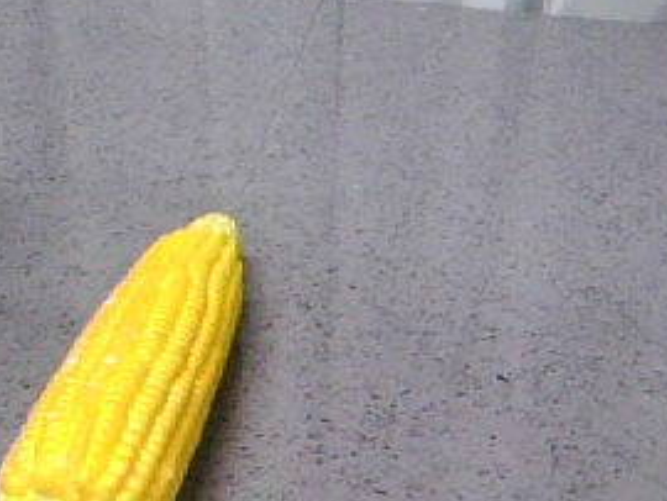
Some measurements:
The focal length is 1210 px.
[INFO] depth reading for the spot at [62, 275]: 50 centimeters
[INFO] the spot at [344, 65] z-depth: 68 centimeters
[INFO] Euclidean the spot at [235, 307]–the spot at [62, 275]: 9 centimeters
